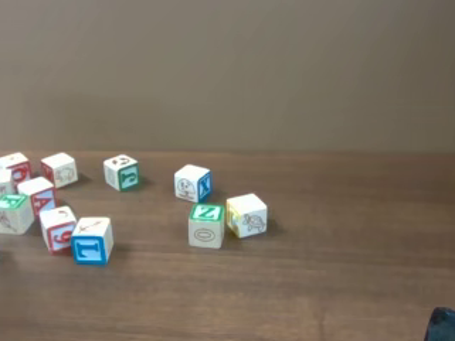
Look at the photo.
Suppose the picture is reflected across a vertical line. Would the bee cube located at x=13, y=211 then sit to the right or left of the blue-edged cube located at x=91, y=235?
right
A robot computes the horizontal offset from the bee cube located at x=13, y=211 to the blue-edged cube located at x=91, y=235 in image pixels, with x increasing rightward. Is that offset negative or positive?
positive
